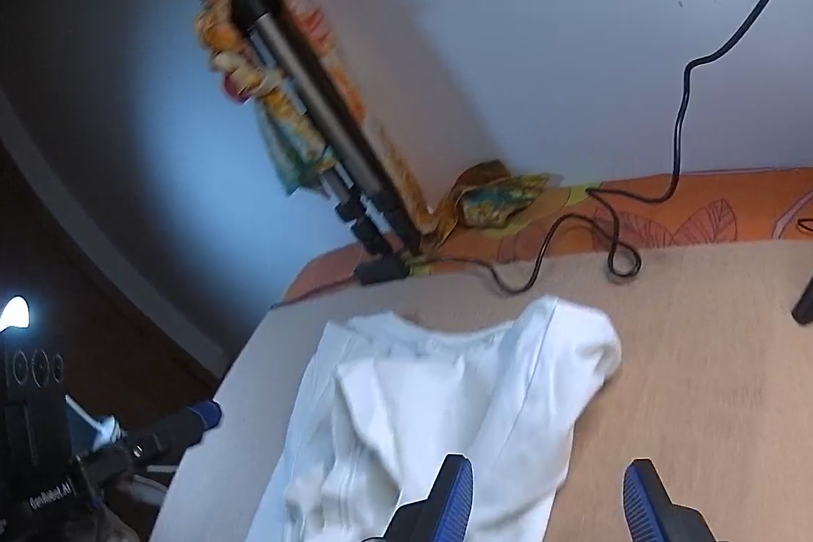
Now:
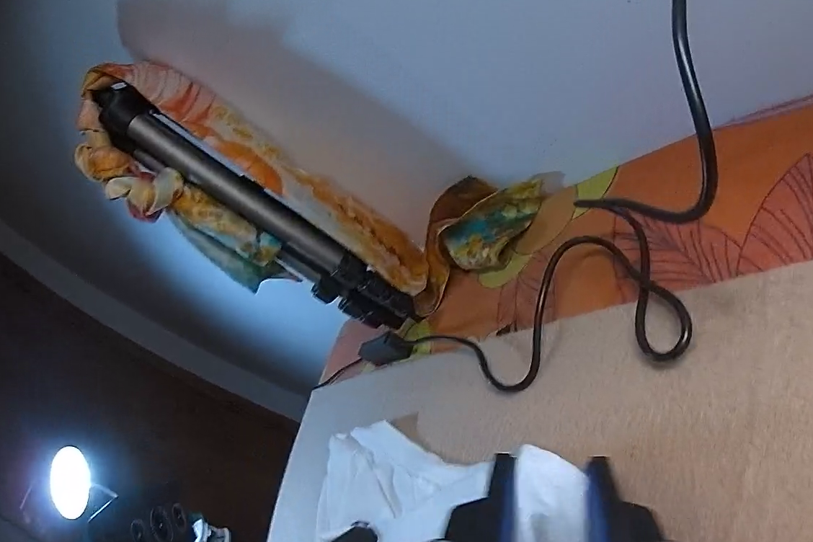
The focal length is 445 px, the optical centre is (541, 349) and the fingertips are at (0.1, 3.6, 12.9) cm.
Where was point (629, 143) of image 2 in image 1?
[612, 168]
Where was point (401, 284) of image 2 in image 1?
[417, 222]
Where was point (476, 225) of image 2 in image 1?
[488, 195]
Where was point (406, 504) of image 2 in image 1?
[403, 367]
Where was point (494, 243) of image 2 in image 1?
[503, 209]
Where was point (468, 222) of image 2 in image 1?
[484, 191]
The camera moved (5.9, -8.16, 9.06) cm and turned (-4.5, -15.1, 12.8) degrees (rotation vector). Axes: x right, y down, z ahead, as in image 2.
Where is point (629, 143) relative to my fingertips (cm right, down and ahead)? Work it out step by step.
In image 1: (612, 168)
Lens distortion: significant, but it mostly cancels in the depth
Without the rotation = (612, 168) rotated by (4.5, 15.1, -12.8) degrees = (692, 85)
Parallax in x = 692 - 629 = 63 px
Pixels from centre = 692 - 541 = 151 px
Depth = (focal length * move right - pixels from centre * move ahead) / parallax = (445 * 5.9 - 151 * 9.06) / 63 = (2625.5 - 1368.06) / 63 = 1257.44 / 63 = 20.0 cm
Right of the camera: about 4.3 cm
Down from the camera: about -10.1 cm
Offset = (right, down, depth) - fingertips = (4.3, -10.1, 20.0) - (0.1, 3.6, 12.9) = (4.2, -13.7, 7.1) cm
Between the fingers? no
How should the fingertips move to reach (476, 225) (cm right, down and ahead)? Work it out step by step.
In image 1: (488, 195)
Lens distortion: small
Without the rotation = (488, 195) rotated by (4.5, 15.1, -12.8) degrees = (567, 159)
Parallax in x = 567 - 476 = 91 px
Pixels from centre = 567 - 541 = 26 px
Depth = (focal length * move right - pixels from centre * move ahead) / parallax = (445 * 5.9 - 26 * 9.06) / 91 = (2625.5 - 235.56) / 91 = 2389.94 / 91 = 26.3 cm
Right of the camera: about -4.0 cm
Down from the camera: about -7.6 cm
Offset = (right, down, depth) - fingertips = (-4.0, -7.6, 26.3) - (0.1, 3.6, 12.9) = (-4.1, -11.2, 13.4) cm
Between the fingers? no
